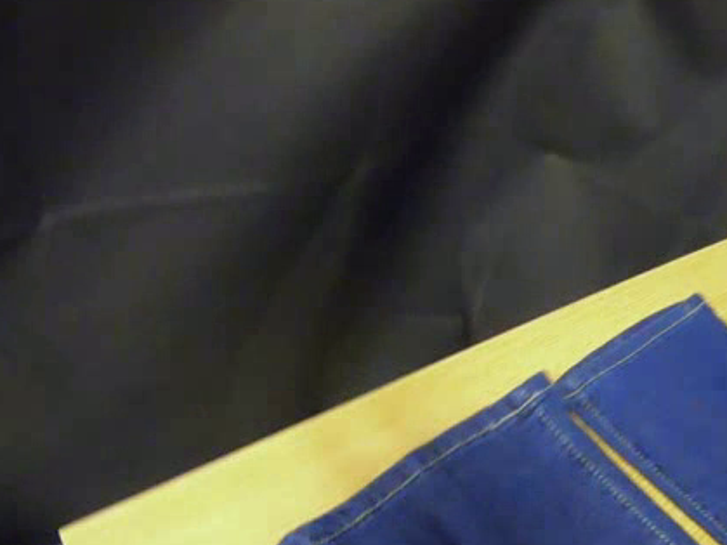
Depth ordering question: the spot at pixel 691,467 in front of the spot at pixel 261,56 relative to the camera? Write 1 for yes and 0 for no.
1

